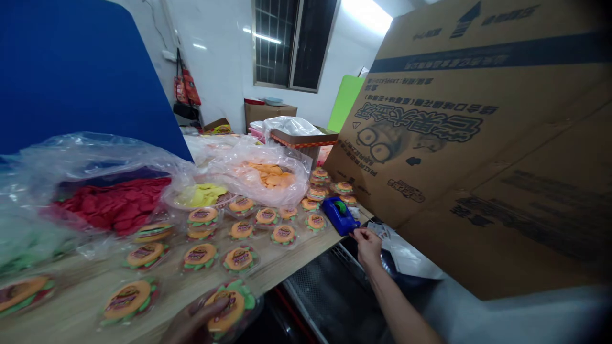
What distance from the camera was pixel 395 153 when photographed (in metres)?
0.48

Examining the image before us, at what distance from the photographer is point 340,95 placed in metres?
0.93

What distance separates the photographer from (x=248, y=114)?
1.74 meters

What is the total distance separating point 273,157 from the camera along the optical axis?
57.9 centimetres

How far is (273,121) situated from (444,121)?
59.6 cm

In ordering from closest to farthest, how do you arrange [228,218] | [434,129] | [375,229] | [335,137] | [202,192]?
1. [434,129]
2. [228,218]
3. [202,192]
4. [335,137]
5. [375,229]

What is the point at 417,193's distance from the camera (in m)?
0.44

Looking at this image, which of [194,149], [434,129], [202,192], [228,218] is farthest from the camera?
[194,149]

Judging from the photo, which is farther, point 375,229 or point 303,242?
point 375,229

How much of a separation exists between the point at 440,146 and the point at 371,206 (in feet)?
1.11

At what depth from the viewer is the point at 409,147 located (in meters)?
0.44

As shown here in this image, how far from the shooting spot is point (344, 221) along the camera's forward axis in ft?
1.52

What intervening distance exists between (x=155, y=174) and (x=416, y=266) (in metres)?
1.16

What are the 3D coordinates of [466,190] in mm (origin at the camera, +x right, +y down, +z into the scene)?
(396, 60, 354)

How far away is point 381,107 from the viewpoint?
0.50 meters

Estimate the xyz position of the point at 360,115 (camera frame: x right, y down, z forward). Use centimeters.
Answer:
(23.3, -28.5, 56.9)

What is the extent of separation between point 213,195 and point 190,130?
1106 millimetres

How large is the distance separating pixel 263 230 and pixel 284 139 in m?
0.41

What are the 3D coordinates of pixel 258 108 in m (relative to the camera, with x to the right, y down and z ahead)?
(-0.470, -0.963, 1.723)

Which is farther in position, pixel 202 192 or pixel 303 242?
pixel 202 192

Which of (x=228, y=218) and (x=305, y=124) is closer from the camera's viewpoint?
(x=228, y=218)

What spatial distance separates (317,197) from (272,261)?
0.27 m

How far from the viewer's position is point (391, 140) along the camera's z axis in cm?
48.1
